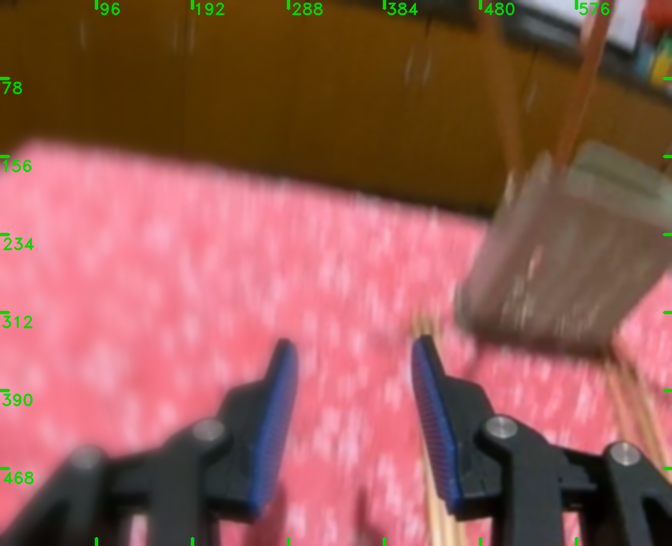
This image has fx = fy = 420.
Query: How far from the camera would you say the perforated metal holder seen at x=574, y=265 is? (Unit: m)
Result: Roughly 0.236 m
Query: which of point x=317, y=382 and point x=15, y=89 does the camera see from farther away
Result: Point x=15, y=89
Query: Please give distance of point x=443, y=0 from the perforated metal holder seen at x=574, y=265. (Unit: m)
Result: Roughly 1.260 m
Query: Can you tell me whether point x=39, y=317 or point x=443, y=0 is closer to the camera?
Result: Point x=39, y=317
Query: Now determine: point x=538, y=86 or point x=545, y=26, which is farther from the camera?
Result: Point x=545, y=26
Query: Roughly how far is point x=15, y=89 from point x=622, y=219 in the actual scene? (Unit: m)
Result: Roughly 1.855 m
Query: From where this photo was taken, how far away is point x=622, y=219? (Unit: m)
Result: Roughly 0.202 m
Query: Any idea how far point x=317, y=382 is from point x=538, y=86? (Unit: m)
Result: Roughly 1.372 m
